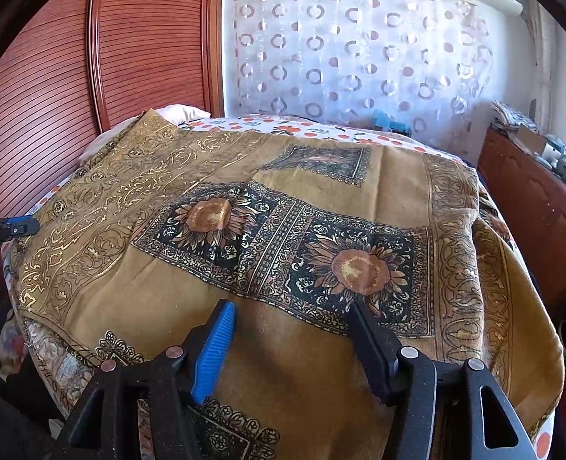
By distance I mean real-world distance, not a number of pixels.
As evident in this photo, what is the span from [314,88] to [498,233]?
6.266 feet

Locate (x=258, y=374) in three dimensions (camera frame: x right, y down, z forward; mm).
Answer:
(-11, 62, 91)

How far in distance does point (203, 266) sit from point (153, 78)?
1058 mm

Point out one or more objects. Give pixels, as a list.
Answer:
- wooden dresser [546,214]

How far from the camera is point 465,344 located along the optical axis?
8.3cm

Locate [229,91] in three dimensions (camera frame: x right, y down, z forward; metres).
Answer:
(-0.505, -1.291, 1.952)

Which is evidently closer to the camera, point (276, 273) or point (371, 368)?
point (371, 368)

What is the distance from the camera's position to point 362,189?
190mm

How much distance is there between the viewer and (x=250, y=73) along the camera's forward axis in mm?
1786

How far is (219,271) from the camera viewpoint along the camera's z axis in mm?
131

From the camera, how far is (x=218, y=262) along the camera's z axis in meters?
0.14

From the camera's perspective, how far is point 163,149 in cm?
30.3

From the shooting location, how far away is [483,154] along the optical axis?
1338mm

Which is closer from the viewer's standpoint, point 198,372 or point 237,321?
point 198,372

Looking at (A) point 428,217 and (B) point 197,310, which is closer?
(B) point 197,310

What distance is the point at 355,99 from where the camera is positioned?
5.420ft

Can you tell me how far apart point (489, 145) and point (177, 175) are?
2.04 meters

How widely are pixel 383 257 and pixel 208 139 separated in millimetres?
292
